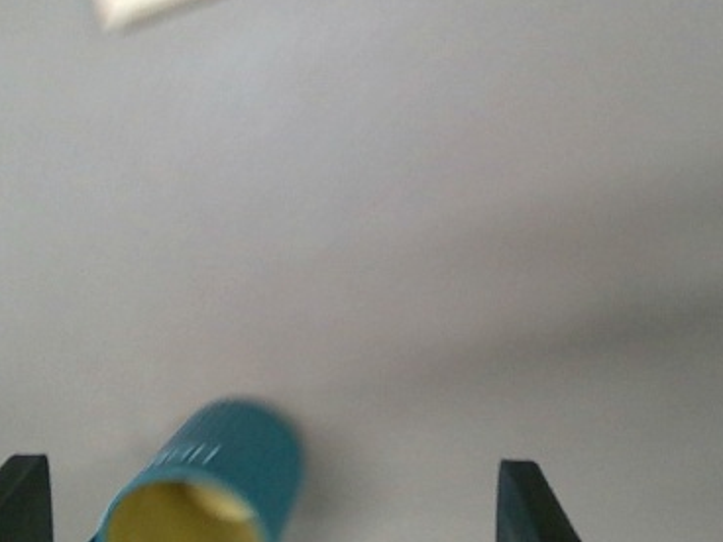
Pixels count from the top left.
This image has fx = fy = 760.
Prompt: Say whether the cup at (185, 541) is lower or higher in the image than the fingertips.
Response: lower

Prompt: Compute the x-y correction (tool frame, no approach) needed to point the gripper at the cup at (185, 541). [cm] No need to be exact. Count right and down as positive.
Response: (-6, 14)

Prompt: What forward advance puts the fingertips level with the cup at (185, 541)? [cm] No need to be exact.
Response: 22

